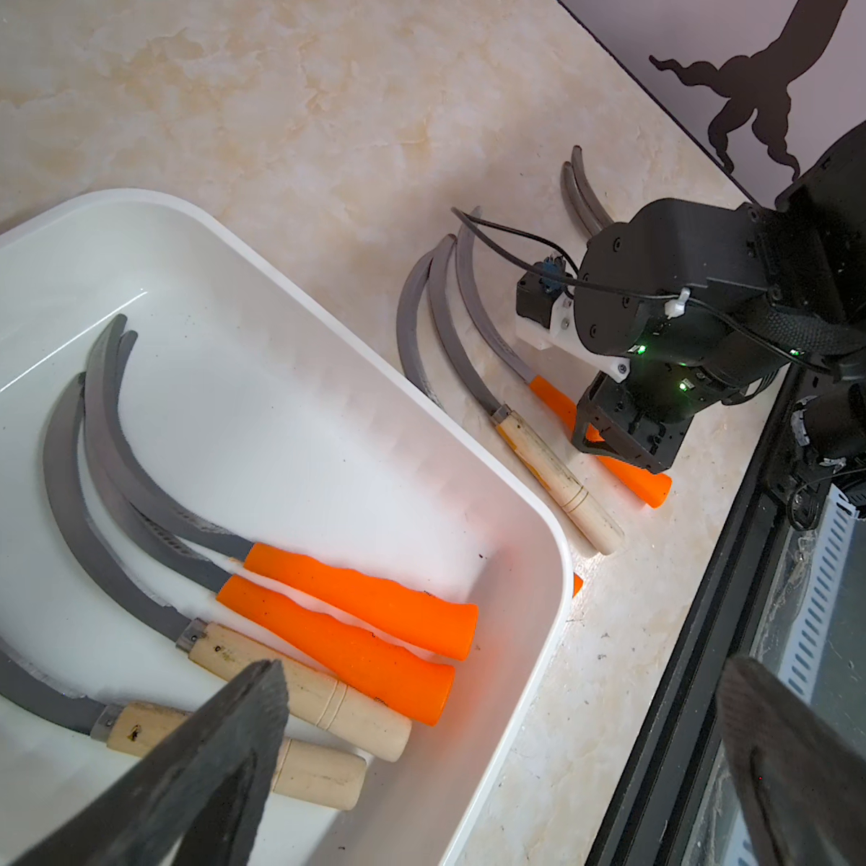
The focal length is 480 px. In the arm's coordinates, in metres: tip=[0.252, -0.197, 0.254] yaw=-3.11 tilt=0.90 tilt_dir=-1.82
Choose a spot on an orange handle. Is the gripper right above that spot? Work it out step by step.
Orange handle: at (413, 683)
Going straight down, the gripper lands at: (374, 645)
Offset right in the picture ≈ 0.024 m
Offset up in the picture ≈ -0.020 m
Picture right, in the arm's axes = (cos(yaw), sin(yaw)) = (cos(-3.11), sin(-3.11)) = (-1.000, -0.032)
Picture up, in the arm's axes = (-sin(yaw), cos(yaw)) = (0.032, -1.000)
Move = offset right × picture right + offset up × picture up = 0.024 × (-1.000, -0.032) + (-0.020) × (0.032, -1.000) = (-0.025, 0.019) m
Goal = tip + move = (0.252, -0.197) + (-0.025, 0.019) = (0.227, -0.178) m
Distance to move = √((-0.025)² + 0.019²) = 0.031 m
Lined up (within 0.02 m)? 0.031 ≥ 0.02, so no
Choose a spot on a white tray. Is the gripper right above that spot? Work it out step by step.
White tray: at (283, 431)
Going straight down, the gripper lands at: (374, 645)
Offset right in the picture ≈ -0.068 m
Offset up in the picture ≈ 0.122 m
Picture right, in the arm's axes = (cos(yaw), sin(yaw)) = (cos(-3.11), sin(-3.11)) = (-1.000, -0.032)
Picture up, in the arm's axes = (-sin(yaw), cos(yaw)) = (0.032, -1.000)
Move = offset right × picture right + offset up × picture up = -0.068 × (-1.000, -0.032) + 0.122 × (0.032, -1.000) = (0.072, -0.120) m
Goal = tip + move = (0.252, -0.197) + (0.072, -0.120) = (0.324, -0.317) m
Distance to move = √(0.072² + (-0.120)²) = 0.140 m
Lined up (within 0.02 m)? 0.140 ≥ 0.02, so no
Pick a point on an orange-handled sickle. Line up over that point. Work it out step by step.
Orange-handled sickle: at (436, 623)
Going straight down, the gripper lands at: (374, 645)
Offset right in the picture ≈ 0.037 m
Offset up in the picture ≈ 0.011 m
Picture right, in the arm's axes = (cos(yaw), sin(yaw)) = (cos(-3.11), sin(-3.11)) = (-1.000, -0.032)
Picture up, in the arm's axes = (-sin(yaw), cos(yaw)) = (0.032, -1.000)
Move = offset right × picture right + offset up × picture up = 0.037 × (-1.000, -0.032) + 0.011 × (0.032, -1.000) = (-0.037, -0.012) m
Goal = tip + move = (0.252, -0.197) + (-0.037, -0.012) = (0.215, -0.209) m
Distance to move = √((-0.037)² + (-0.012)²) = 0.039 m
Lined up before moving (within 0.02 m)? 0.039 ≥ 0.02, so no
